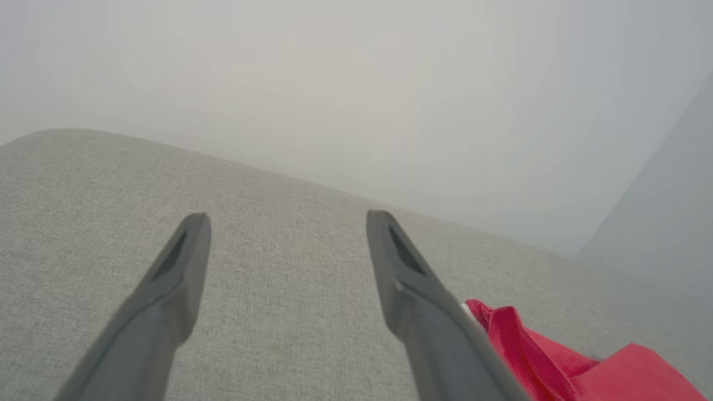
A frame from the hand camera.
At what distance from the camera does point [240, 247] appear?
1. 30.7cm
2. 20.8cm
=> 1. 30.7cm
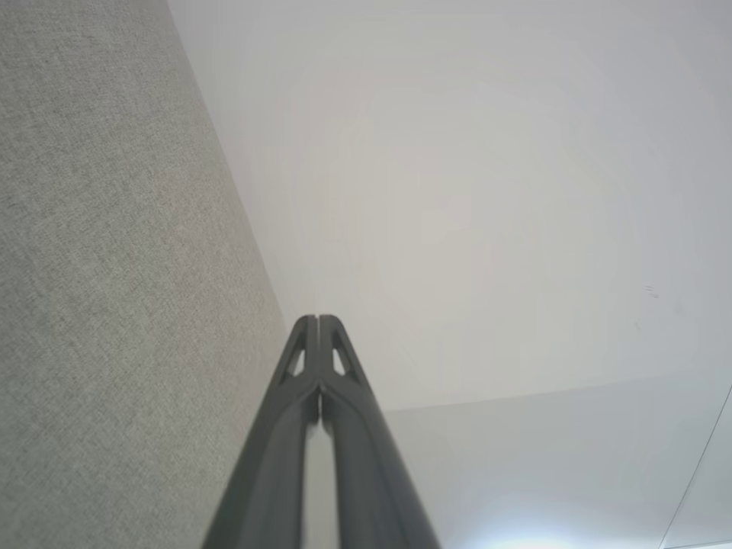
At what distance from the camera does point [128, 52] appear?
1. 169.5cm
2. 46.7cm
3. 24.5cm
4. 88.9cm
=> 3. 24.5cm
